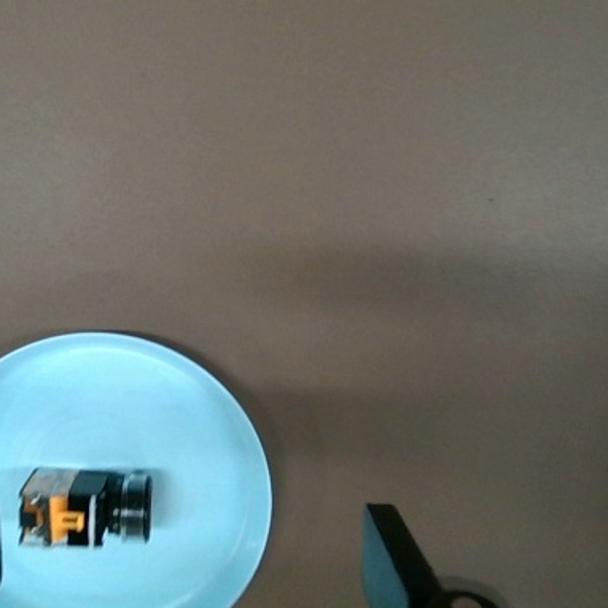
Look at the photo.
### Am I, at my fingertips, closer than 40 cm to the small blue dish at pixel 105,401? True or false?
true

### how much to nudge the hand left or right for the orange switch at pixel 86,506
[centimetres]
left by 5.7 cm

### How far forward, along the gripper's axis, is the orange switch at pixel 86,506 from the tips of the jaws in centimetres?
14.2 cm

